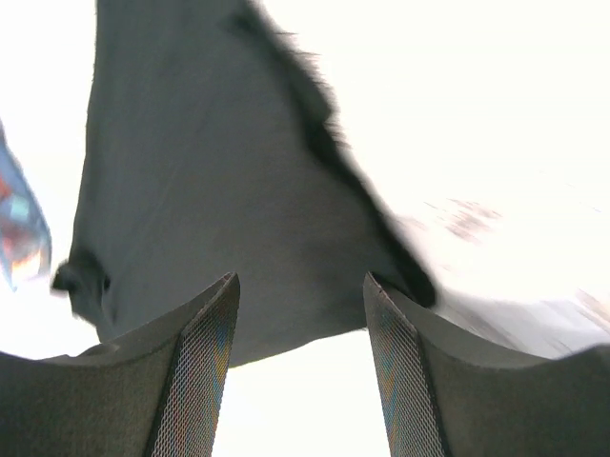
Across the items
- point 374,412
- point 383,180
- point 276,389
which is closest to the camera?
point 383,180

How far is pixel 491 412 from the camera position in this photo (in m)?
0.054

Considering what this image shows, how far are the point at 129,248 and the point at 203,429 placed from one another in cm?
24.5

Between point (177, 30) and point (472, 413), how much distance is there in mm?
202

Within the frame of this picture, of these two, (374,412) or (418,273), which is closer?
(418,273)

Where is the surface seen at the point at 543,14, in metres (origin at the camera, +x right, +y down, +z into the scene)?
(0.054, -0.050, 0.084)

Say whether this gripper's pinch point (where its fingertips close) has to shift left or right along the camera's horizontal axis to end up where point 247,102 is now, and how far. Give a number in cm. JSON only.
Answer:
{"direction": "left", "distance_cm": 2.4}

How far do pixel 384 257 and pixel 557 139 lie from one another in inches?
2.67

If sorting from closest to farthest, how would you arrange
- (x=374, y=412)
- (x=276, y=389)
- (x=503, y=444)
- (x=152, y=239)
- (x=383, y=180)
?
(x=503, y=444) < (x=383, y=180) < (x=374, y=412) < (x=276, y=389) < (x=152, y=239)

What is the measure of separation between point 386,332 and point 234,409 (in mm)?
256

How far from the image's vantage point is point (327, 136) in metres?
0.139

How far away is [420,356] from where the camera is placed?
3.09 inches

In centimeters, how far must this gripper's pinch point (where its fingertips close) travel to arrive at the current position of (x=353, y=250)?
2.4

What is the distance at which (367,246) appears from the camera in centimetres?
14.4

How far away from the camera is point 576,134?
8.8 cm

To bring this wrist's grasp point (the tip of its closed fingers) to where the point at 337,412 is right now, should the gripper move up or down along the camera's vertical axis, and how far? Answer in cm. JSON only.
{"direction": "down", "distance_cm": 8.2}

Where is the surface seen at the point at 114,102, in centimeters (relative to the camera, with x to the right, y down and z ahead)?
(-13.7, -9.4, 26.7)

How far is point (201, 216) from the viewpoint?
8.44 inches

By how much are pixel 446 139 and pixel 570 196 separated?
0.035m

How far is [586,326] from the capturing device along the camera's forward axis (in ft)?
0.336

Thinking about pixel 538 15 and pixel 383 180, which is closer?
pixel 538 15

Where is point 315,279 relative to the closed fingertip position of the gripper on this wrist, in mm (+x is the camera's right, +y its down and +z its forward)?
(6, 1, 16)

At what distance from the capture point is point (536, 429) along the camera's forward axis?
0.045m

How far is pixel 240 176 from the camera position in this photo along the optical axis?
0.179m

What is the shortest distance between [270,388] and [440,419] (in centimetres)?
20.8

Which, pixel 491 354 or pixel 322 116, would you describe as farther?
pixel 322 116

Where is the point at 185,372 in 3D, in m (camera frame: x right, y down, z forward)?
(-0.027, 0.031, 0.084)
